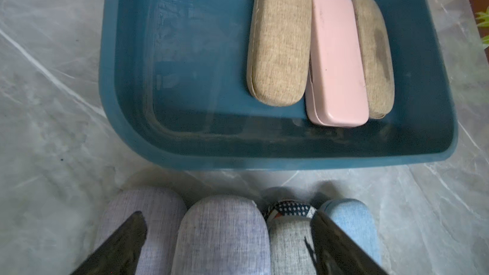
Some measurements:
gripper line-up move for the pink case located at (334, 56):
right: 123 millimeters and up: 34 millimeters
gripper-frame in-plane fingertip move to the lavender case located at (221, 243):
left: 4 millimeters and down: 31 millimeters
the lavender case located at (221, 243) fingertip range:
33 millimeters
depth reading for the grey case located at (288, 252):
137 millimeters
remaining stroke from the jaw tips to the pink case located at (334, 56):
170 millimeters
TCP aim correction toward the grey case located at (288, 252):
right: 41 millimeters and down: 55 millimeters
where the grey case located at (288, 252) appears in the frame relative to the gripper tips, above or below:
below
